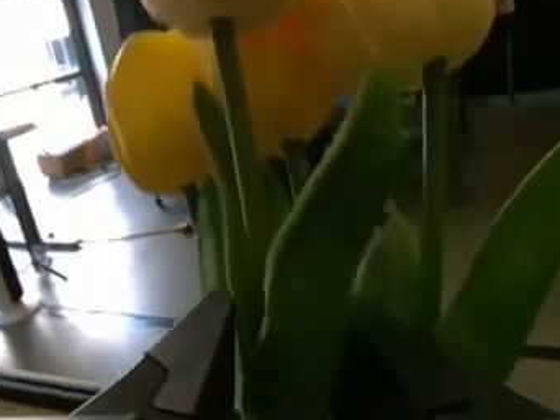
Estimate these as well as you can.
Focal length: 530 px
In the plane at right angles to the fingers, the tool must move to align with the leaf at (311, 301) by 0.1 centimetres to the right and 1.5 centimetres up.
